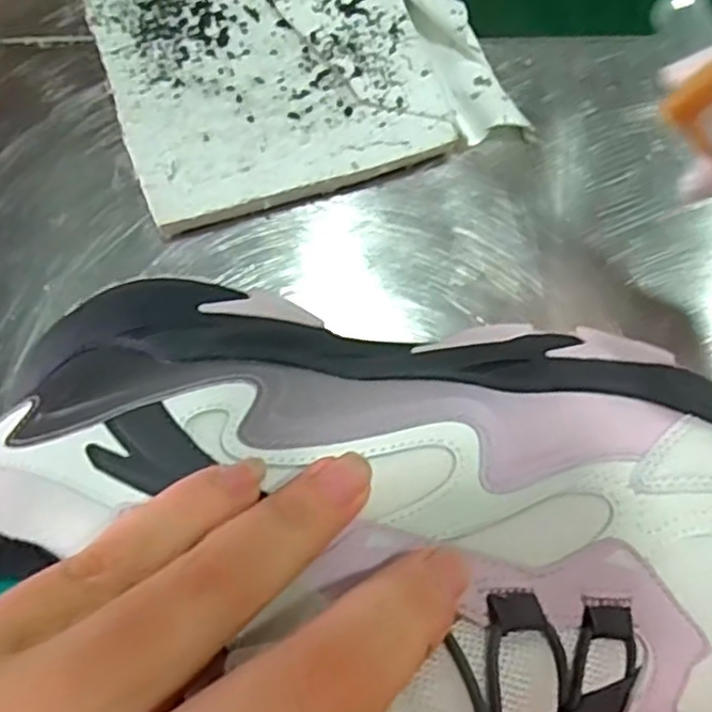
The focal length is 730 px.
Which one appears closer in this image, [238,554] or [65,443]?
[238,554]

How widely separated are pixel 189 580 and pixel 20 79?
276mm

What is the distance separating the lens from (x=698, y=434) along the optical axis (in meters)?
0.194

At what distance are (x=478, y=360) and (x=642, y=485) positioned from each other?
0.174 ft

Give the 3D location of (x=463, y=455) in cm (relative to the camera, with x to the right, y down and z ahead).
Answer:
(2.7, 2.5, 18.6)

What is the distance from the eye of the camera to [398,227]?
31.4cm

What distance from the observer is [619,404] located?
0.198 metres

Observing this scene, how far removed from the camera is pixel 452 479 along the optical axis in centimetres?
18.2

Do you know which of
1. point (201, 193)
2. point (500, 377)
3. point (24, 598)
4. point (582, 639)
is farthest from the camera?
point (201, 193)

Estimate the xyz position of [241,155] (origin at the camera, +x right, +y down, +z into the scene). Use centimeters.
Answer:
(-4.7, -8.2, 29.4)

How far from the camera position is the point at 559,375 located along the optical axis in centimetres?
20.4

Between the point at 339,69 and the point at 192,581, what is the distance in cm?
23.8

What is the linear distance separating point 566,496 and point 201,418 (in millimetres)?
93

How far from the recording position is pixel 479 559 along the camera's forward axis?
0.556ft

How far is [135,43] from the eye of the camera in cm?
30.5

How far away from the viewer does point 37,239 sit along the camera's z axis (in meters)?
0.300

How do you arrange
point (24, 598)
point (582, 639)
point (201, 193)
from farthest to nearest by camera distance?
point (201, 193), point (582, 639), point (24, 598)

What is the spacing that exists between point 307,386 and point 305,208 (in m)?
0.133

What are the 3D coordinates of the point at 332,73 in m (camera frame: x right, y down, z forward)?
(-0.010, -0.120, 0.304)

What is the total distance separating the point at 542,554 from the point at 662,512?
3.5cm

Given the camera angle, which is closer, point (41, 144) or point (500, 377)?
point (500, 377)

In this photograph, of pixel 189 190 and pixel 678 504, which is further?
pixel 189 190

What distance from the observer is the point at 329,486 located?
0.162 meters
